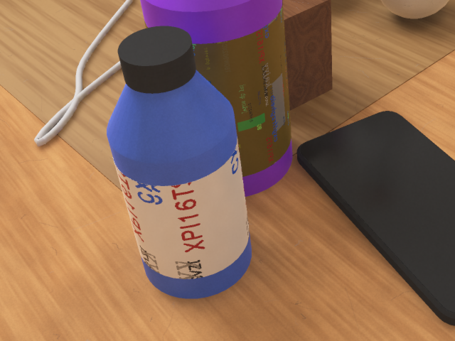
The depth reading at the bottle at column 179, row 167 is 29.4cm.
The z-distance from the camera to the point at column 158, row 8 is 33.2cm.
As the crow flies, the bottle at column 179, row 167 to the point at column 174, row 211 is 2.5cm.
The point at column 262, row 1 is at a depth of 33.1cm.
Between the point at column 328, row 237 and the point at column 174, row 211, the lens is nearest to the point at column 174, row 211.
